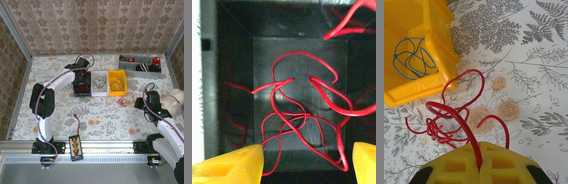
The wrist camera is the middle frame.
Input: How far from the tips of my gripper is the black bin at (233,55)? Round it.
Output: Close to 0.08 metres.
